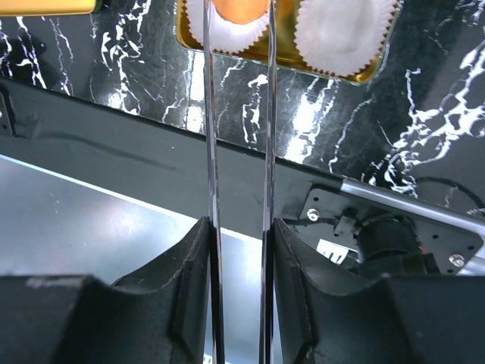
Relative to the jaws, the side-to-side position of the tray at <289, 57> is 0.04 m to the right.
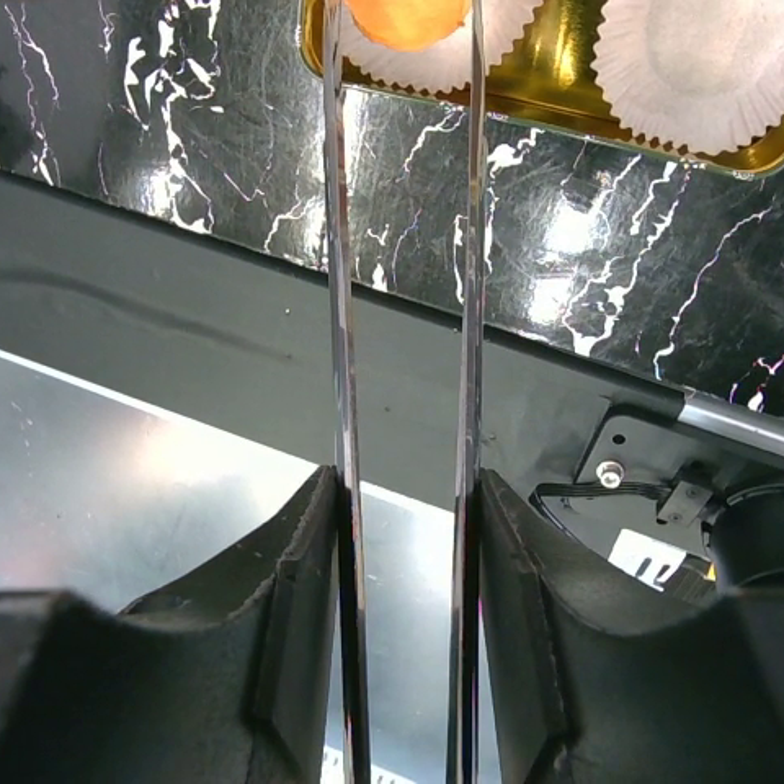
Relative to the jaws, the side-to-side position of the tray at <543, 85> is 0.05 m to the right.
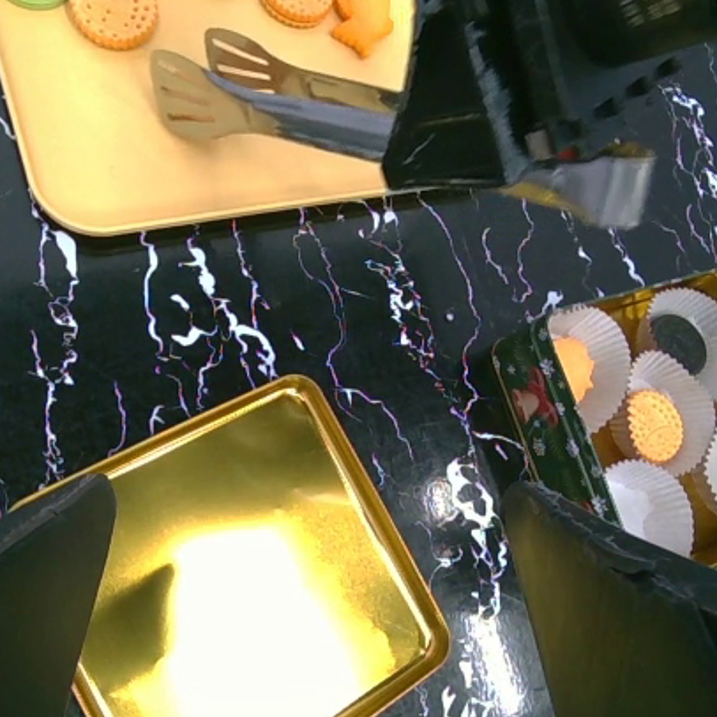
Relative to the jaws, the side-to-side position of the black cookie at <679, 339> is 0.24 m to the right.
